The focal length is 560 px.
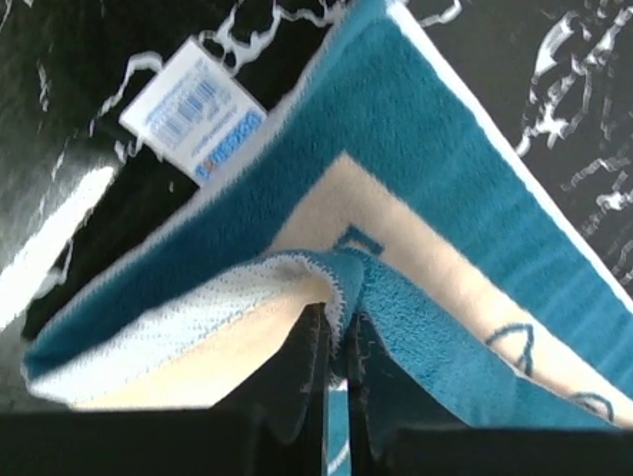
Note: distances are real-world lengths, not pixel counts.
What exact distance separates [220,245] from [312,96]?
0.064m

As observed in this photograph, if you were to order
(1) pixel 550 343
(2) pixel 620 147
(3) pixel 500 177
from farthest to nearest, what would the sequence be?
1. (1) pixel 550 343
2. (2) pixel 620 147
3. (3) pixel 500 177

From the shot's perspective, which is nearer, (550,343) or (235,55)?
(235,55)

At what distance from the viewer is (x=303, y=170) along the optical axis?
210mm

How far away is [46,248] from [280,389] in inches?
5.15

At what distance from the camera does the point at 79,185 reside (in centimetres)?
18.3

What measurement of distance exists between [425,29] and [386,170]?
56 mm

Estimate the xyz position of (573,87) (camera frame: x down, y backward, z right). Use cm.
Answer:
(-7.0, -25.5, 12.1)

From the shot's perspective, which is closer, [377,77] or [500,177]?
[377,77]

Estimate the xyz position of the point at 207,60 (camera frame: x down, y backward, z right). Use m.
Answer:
(-0.057, -0.182, -0.035)

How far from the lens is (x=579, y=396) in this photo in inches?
15.67

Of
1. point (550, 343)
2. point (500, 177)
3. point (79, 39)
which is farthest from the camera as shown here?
point (550, 343)

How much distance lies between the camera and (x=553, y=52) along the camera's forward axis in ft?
0.788

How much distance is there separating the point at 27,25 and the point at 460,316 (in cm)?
23.1

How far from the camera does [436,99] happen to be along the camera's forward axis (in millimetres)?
222

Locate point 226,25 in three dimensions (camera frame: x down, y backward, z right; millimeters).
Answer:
(-67, -179, -28)

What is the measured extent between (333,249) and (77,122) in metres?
0.107

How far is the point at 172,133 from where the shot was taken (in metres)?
0.188

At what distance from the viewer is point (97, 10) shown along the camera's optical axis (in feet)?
0.534

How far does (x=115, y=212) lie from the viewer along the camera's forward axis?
0.192 metres

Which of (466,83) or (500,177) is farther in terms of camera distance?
(500,177)

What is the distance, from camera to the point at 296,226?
220 mm

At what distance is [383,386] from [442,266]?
0.594ft
